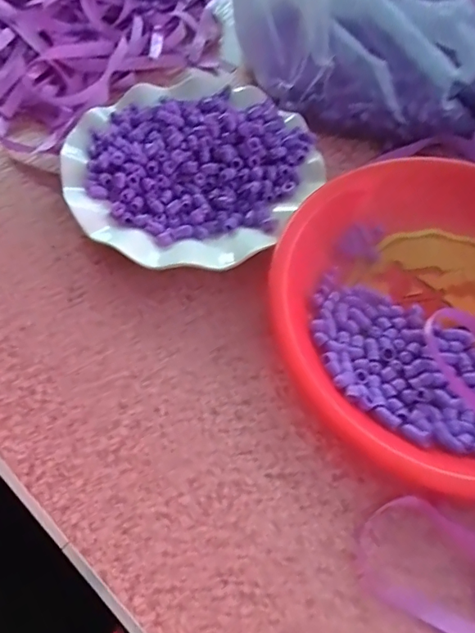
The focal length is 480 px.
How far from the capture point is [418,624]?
23.4 centimetres

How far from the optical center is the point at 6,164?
37.7cm

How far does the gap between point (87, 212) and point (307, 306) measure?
162mm

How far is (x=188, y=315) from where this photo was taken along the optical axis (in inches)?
12.43

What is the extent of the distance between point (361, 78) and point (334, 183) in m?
0.12

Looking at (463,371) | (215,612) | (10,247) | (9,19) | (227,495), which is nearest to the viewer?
(215,612)

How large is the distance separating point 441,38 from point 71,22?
0.32 meters

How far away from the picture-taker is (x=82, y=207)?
32.9cm

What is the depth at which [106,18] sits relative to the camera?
0.45 metres

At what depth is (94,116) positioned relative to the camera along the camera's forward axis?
1.208 feet

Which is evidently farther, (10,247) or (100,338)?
(10,247)

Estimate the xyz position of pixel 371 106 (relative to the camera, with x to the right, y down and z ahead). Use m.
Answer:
(0.110, -0.173, 0.394)

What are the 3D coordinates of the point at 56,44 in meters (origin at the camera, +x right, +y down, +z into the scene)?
(-0.155, -0.234, 0.412)

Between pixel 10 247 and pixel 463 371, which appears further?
pixel 10 247

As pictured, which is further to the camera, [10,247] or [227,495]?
[10,247]

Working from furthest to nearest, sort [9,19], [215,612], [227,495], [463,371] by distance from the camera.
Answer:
1. [9,19]
2. [463,371]
3. [227,495]
4. [215,612]

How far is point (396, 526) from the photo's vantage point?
255mm

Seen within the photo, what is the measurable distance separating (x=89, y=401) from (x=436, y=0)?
444 millimetres

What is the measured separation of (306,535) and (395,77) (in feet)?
1.15

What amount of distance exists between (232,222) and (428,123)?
0.18 m

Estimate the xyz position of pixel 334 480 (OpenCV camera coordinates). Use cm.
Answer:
(5.4, 9.1, 26.7)

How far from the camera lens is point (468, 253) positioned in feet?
1.11

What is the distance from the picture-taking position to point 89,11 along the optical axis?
44.2cm
